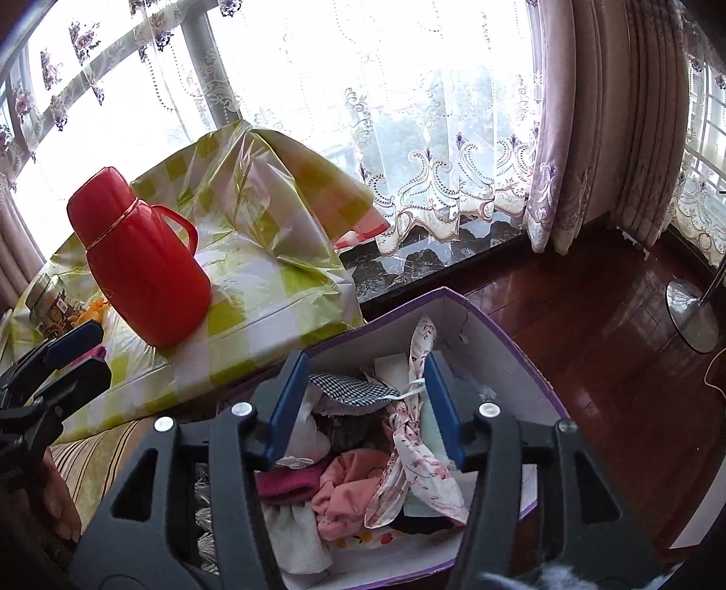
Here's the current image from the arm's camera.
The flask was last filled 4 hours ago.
[request] Depth comparison between the point at x=272, y=188 and the point at x=433, y=151: which is farther?
[reply] the point at x=433, y=151
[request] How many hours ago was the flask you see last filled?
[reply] 4 hours
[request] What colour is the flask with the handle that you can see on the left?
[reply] Red
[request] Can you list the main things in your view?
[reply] A flask, a box of fabric items, a covered surface, curtains, windows, gripper jaws
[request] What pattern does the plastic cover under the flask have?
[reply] Checks
[request] How far away from the viewer does the point at x=338, y=207 sit? In cm, please. Roughly is fine.
[reply] roughly 49 centimeters
[request] quick check: the matt cardboard box at x=512, y=363 or the point at x=429, y=158 closer to cam?
[reply] the matt cardboard box at x=512, y=363
